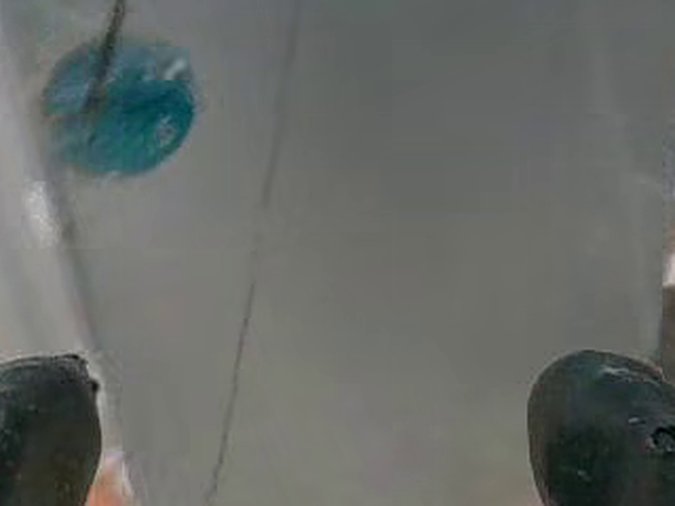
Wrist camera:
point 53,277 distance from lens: 46 centimeters
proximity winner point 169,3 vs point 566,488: Point 566,488
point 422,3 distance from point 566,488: 42 centimeters
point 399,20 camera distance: 48 centimeters
